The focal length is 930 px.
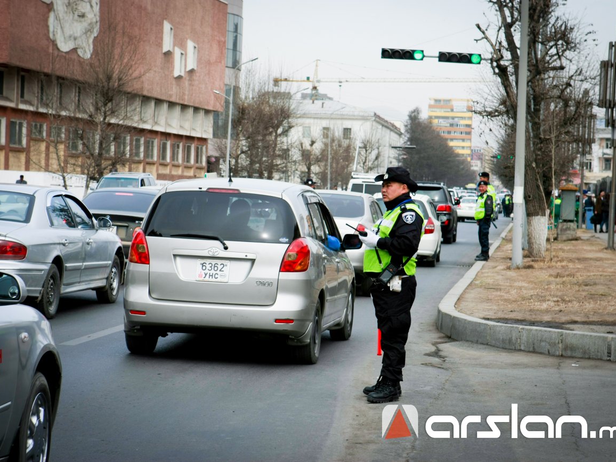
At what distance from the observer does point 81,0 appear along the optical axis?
174 ft

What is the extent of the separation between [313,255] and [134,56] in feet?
152

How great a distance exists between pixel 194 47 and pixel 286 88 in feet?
26.3

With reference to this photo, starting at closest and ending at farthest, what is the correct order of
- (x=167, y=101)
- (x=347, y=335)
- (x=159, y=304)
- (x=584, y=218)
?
(x=159, y=304)
(x=347, y=335)
(x=584, y=218)
(x=167, y=101)

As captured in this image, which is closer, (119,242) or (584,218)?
(119,242)

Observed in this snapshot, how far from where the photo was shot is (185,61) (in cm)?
7210

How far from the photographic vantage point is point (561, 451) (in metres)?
5.79

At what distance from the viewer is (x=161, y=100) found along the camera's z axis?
70548 mm

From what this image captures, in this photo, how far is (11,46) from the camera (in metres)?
46.0

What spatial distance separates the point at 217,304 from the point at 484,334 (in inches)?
144

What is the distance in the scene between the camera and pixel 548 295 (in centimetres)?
1417

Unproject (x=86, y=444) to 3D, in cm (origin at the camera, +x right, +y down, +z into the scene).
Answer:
(-134, 129, 566)

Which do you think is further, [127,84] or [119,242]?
[127,84]

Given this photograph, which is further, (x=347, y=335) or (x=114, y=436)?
(x=347, y=335)

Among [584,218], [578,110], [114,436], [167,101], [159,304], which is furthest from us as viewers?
[167,101]

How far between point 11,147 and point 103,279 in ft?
127

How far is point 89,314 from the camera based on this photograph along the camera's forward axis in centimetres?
1233

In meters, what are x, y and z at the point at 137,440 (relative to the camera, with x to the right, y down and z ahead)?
(-1.06, 1.30, 5.80)

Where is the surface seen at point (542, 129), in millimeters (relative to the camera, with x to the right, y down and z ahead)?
(7053, -3065, 28042)

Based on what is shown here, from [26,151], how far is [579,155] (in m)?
30.7

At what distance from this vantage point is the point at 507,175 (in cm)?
5205

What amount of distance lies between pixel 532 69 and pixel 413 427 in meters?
18.8

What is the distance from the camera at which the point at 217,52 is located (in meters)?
78.6
